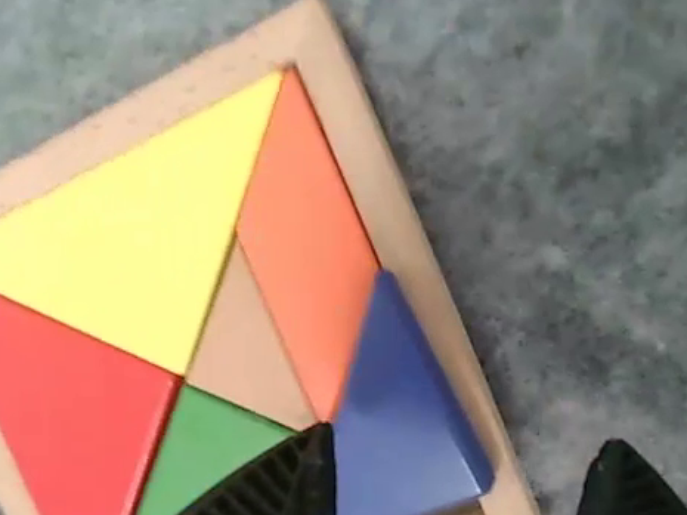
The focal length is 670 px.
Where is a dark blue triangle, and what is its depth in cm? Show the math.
Position in the image: (398, 415)
Edge pixels: (338, 412), (480, 444)
Size in pixels = sqrt((480 - 338)^2 + (444 - 412)^2) = 146 px
Physical size: about 3.2 cm
Distance = focal length * physical size / size in pixels = 670 * 3.2 / 146 = 14.7 cm
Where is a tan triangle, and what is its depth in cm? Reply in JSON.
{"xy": [245, 341], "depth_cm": 15.1}
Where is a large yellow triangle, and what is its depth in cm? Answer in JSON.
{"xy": [124, 237], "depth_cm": 15.3}
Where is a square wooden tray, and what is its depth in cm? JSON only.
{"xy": [367, 178], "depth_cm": 13.9}
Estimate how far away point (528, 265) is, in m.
0.141
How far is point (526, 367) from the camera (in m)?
0.145
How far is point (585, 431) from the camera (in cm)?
14.3
